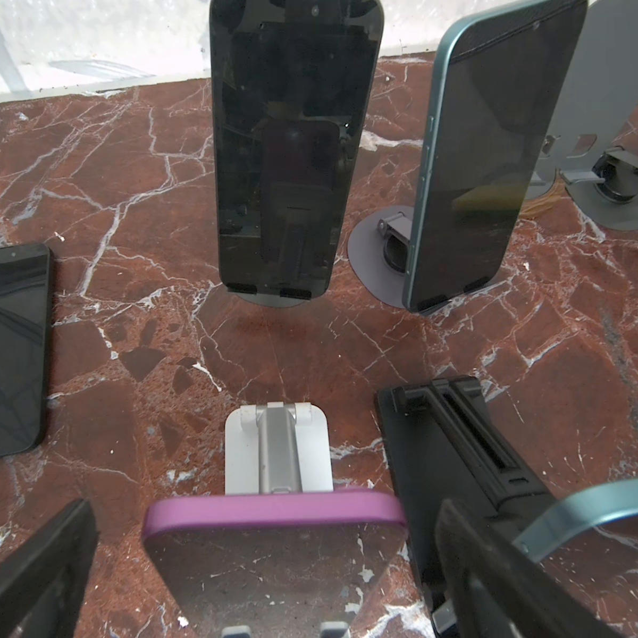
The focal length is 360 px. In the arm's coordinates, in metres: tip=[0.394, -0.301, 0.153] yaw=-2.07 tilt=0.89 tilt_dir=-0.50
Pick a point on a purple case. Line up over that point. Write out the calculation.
Purple case: pixel (272, 556)
Going straight down, the gripper lands at: (264, 524)
Error right in the picture ≈ 0.003 m
Error up in the picture ≈ -0.008 m
Picture right, in the arm's axes = (cos(yaw), sin(yaw)) = (cos(-2.07), sin(-2.07)) = (-0.479, -0.878)
Picture up, in the arm's axes = (-sin(yaw), cos(yaw)) = (0.878, -0.479)
Move = error right × picture right + error up × picture up = 0.003 × (-0.479, -0.878) + (-0.008) × (0.878, -0.479) = (-0.008, 0.001) m
Target = tip + move = (0.394, -0.301) + (-0.008, 0.001) = (0.386, -0.300) m
Distance to move = √((-0.008)² + 0.001²) = 0.008 m
Already lined up (within 0.02 m)? 0.008 < 0.02, so yes
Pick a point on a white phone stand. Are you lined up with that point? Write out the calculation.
White phone stand: pixel (277, 442)
Going straight down, the gripper lands at: (264, 524)
Error right in the picture ≈ 0.008 m
Error up in the picture ≈ 0.031 m
Picture right, in the arm's axes = (cos(yaw), sin(yaw)) = (cos(-2.07), sin(-2.07)) = (-0.479, -0.878)
Picture up, in the arm's axes = (-sin(yaw), cos(yaw)) = (0.878, -0.479)
Move = error right × picture right + error up × picture up = 0.008 × (-0.479, -0.878) + 0.031 × (0.878, -0.479) = (0.023, -0.022) m
Target = tip + move = (0.394, -0.301) + (0.023, -0.022) = (0.417, -0.323) m
Distance to move = √(0.023² + (-0.022)²) = 0.032 m
Lined up (within 0.02 m)? 0.032 ≥ 0.02, so no
